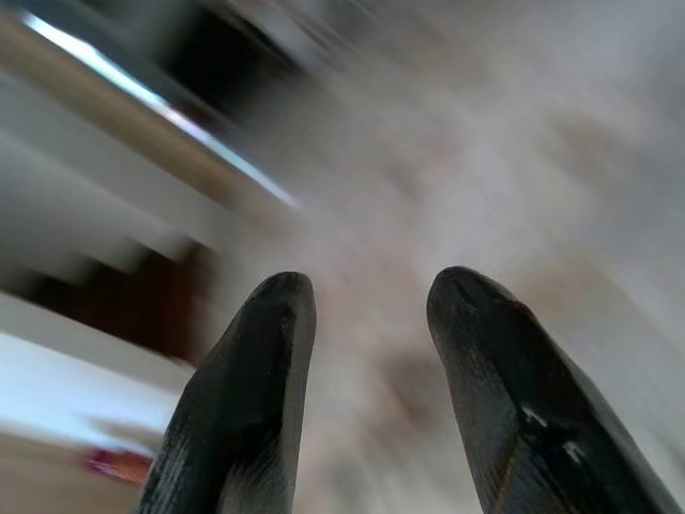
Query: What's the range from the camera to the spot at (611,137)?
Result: I'd estimate 91.1 cm.
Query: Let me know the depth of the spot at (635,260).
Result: Its depth is about 79.5 cm.
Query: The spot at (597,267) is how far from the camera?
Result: About 82.5 cm.
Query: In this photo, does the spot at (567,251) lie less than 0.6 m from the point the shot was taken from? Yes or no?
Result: no
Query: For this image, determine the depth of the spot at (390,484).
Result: 88.6 cm from the camera.
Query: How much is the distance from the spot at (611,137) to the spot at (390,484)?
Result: My estimate is 85.4 cm.
